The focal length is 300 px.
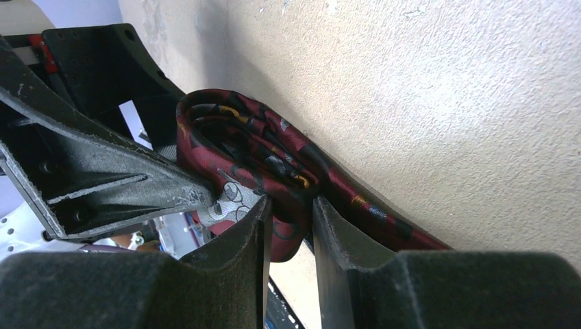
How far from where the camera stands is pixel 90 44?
0.182 meters

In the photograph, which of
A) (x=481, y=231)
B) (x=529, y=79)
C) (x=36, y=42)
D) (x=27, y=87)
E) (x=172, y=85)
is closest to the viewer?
(x=529, y=79)

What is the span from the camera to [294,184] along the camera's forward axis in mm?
145

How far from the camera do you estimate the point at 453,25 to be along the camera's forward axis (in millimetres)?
80

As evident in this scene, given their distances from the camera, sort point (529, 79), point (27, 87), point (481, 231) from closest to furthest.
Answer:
point (529, 79)
point (481, 231)
point (27, 87)

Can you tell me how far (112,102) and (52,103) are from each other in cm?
6.4

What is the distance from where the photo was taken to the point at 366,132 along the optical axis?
11.8 centimetres

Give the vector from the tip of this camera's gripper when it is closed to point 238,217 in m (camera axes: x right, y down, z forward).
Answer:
(-0.028, 0.010, 0.006)

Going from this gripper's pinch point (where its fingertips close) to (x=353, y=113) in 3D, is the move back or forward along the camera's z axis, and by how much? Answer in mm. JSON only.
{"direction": "back", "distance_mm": 29}

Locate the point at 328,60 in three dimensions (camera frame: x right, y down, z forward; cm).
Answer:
(1.3, -4.5, 12.3)

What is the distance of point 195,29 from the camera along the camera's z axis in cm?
23.1

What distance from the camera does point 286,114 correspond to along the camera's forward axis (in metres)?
0.163

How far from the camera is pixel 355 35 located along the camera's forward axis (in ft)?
0.352

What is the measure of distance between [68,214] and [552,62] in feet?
0.663

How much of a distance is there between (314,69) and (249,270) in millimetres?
93

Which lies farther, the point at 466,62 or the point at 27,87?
the point at 27,87

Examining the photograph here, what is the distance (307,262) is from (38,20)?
0.223 meters

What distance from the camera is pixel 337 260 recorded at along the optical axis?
0.069m

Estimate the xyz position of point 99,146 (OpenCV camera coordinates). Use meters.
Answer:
(-0.092, -0.011, 0.138)

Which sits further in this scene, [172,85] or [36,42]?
[172,85]

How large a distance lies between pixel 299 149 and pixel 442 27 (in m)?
0.084

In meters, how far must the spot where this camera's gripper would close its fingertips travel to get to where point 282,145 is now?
0.030

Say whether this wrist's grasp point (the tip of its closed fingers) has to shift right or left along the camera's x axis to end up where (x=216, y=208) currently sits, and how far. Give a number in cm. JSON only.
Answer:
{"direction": "left", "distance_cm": 4.2}

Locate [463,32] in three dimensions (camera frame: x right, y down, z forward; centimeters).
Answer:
(4.5, -3.6, 7.8)

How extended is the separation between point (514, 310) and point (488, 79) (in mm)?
67

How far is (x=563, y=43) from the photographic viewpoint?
0.063m
